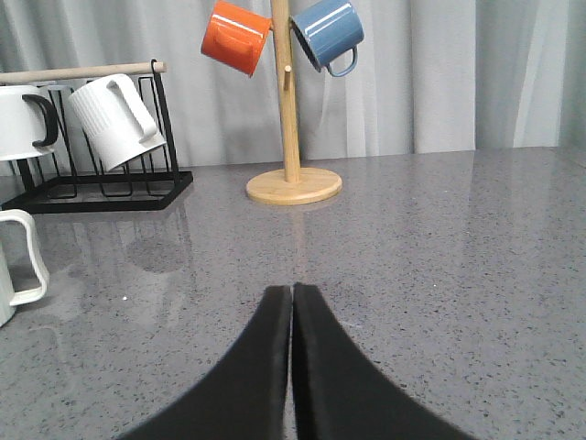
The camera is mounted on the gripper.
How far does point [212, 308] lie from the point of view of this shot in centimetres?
The camera is separated from point [212, 308] by 36 centimeters.
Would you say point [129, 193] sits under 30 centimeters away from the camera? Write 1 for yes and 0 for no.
0
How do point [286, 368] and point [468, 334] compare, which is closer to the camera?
In the depth comparison of point [286, 368] and point [468, 334], the closer one is point [286, 368].
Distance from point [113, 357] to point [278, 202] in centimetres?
Between point [278, 202] and point [113, 357], the distance is 31 centimeters.
